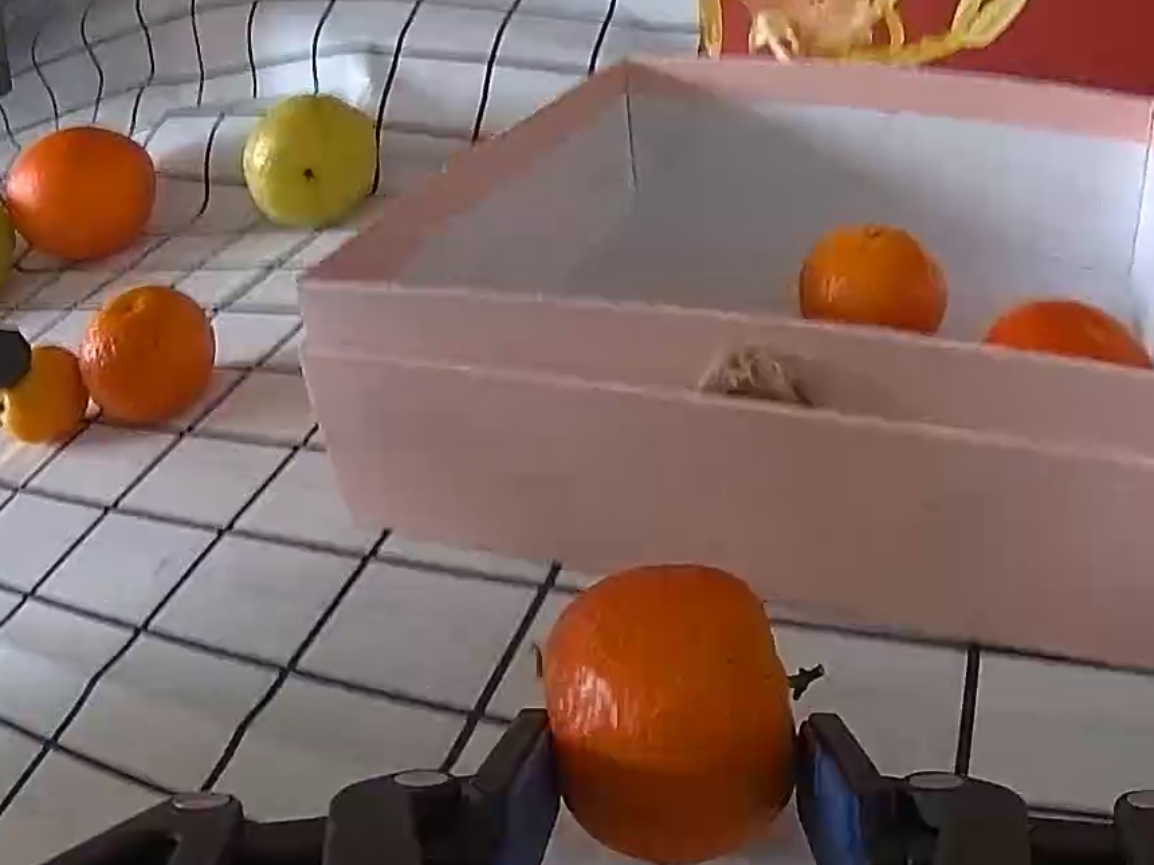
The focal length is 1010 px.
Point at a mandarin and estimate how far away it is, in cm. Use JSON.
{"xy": [668, 710], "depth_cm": 11.7}
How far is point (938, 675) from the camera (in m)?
0.197
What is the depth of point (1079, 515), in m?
0.174
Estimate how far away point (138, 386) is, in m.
0.280
